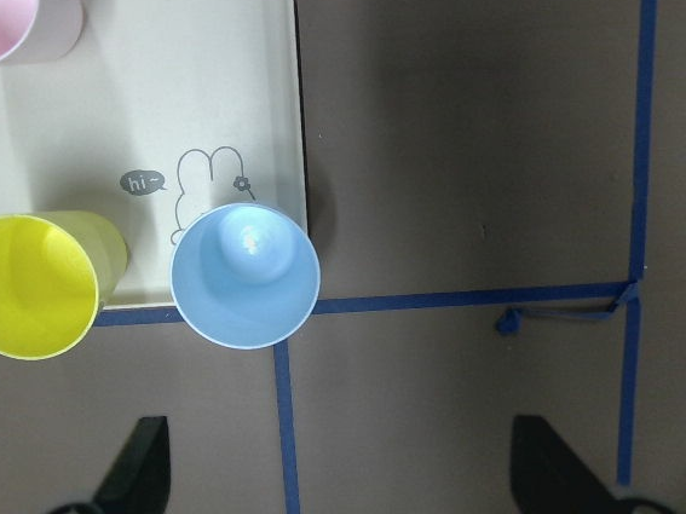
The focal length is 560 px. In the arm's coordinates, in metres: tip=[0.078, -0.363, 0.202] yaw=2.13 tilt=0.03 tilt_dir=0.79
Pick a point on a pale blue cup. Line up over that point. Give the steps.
Pale blue cup: at (243, 266)
Going straight down, the gripper lands at: (320, 265)
Gap right in the picture: about -0.050 m
Gap up in the picture: about 0.002 m
Picture right, in the arm's axes = (cos(yaw), sin(yaw)) = (cos(2.13), sin(2.13)) = (-0.531, 0.848)
Picture up, in the arm's axes = (-sin(yaw), cos(yaw)) = (-0.848, -0.531)
Move = gap right * picture right + gap up * picture up = -0.050 * (-0.531, 0.848) + 0.002 * (-0.848, -0.531) = (0.025, -0.043) m
Goal = tip + move = (0.078, -0.363) + (0.025, -0.043) = (0.103, -0.406) m
Length of the move = sqrt(0.025^2 + (-0.043)^2) = 0.050 m
Lined up before the move (within 0.02 m)? 0.050 >= 0.02, so no
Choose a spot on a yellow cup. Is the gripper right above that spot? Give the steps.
Yellow cup: at (34, 277)
Going straight down, the gripper lands at: (320, 265)
Gap right in the picture: about -0.173 m
Gap up in the picture: about 0.004 m
Picture right, in the arm's axes = (cos(yaw), sin(yaw)) = (cos(2.13), sin(2.13)) = (-0.531, 0.848)
Picture up, in the arm's axes = (-sin(yaw), cos(yaw)) = (-0.848, -0.531)
Move = gap right * picture right + gap up * picture up = -0.173 * (-0.531, 0.848) + 0.004 * (-0.848, -0.531) = (0.088, -0.149) m
Goal = tip + move = (0.078, -0.363) + (0.088, -0.149) = (0.166, -0.512) m
Length of the move = sqrt(0.088^2 + (-0.149)^2) = 0.173 m
Lined up (within 0.02 m)? 0.173 >= 0.02, so no
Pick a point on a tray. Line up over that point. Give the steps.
Tray: at (166, 120)
Going straight down, the gripper lands at: (320, 265)
Gap right in the picture: about -0.095 m
Gap up in the picture: about 0.097 m
Picture right, in the arm's axes = (cos(yaw), sin(yaw)) = (cos(2.13), sin(2.13)) = (-0.531, 0.848)
Picture up, in the arm's axes = (-sin(yaw), cos(yaw)) = (-0.848, -0.531)
Move = gap right * picture right + gap up * picture up = -0.095 * (-0.531, 0.848) + 0.097 * (-0.848, -0.531) = (-0.032, -0.132) m
Goal = tip + move = (0.078, -0.363) + (-0.032, -0.132) = (0.046, -0.495) m
Length of the move = sqrt((-0.032)^2 + (-0.132)^2) = 0.136 m
Lined up before the move (within 0.02 m)? 0.136 >= 0.02, so no
